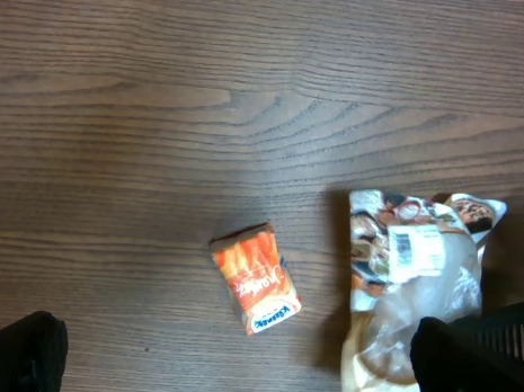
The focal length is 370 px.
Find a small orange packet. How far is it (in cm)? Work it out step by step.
Location: (246, 254)
Edge pixels: (228, 289), (285, 267)
Span in pixels = sqrt((285 - 228)^2 + (289 - 267)^2) = 61 px
True span: about 4.6 cm
Distance from the camera = focal length * true span / span in pixels = 370 * 4.6 / 61 = 27.9 cm
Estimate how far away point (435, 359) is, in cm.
8.6
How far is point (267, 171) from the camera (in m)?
0.298
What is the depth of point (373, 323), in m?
0.295
